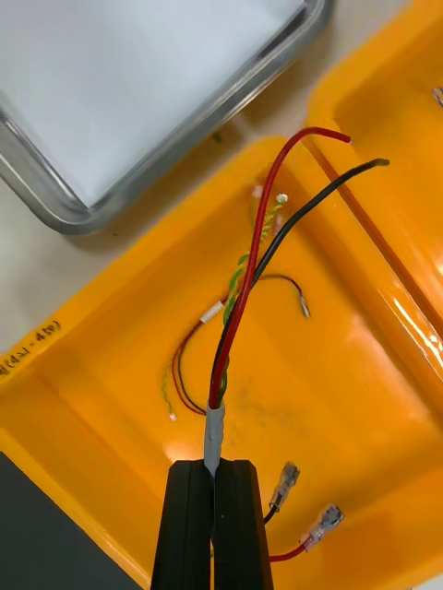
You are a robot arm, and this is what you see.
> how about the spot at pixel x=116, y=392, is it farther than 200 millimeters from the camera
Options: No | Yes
Yes
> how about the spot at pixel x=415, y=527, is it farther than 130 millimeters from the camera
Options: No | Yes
Yes
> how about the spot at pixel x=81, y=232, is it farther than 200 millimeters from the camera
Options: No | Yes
Yes
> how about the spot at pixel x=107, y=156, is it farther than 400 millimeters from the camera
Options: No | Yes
No
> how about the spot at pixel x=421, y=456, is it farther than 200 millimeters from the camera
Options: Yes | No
Yes
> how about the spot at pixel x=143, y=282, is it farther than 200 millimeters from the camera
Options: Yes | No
Yes
